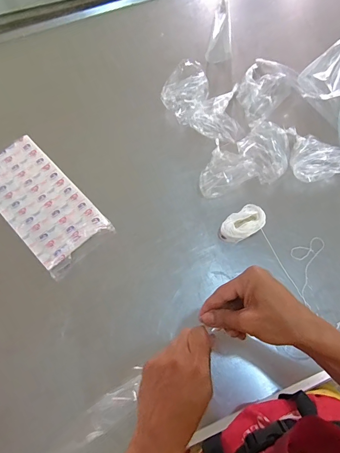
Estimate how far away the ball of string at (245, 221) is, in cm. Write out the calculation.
Opposite edges: (220, 237), (263, 211)
Actual size: about 10.5 cm
Size in pixels = sqrt((263 - 220)^2 + (237 - 211)^2) = 50 px
Focal length: about 320 px
Distance = focal length * actual size / size in pixels = 320 * 10.5 / 50 = 67.2 cm
